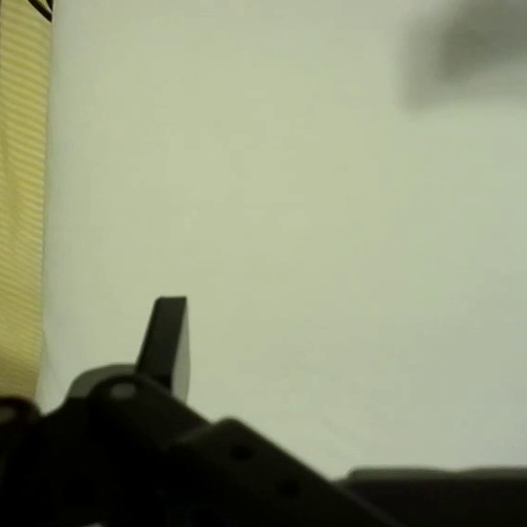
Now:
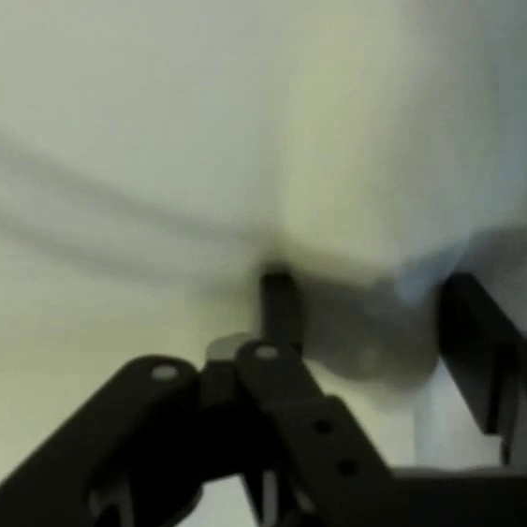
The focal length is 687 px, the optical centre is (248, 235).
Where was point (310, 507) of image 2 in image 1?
on the gripper
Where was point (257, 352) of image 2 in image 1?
on the gripper
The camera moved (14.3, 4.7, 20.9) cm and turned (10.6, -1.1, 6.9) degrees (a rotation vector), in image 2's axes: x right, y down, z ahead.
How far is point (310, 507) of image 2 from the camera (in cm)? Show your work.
Match in image 1: it moves with the camera, so can't triangulate
Depth ≈ 8.3 cm
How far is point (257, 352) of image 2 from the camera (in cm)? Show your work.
Match in image 1: it moves with the camera, so can't triangulate
Depth ≈ 12.6 cm
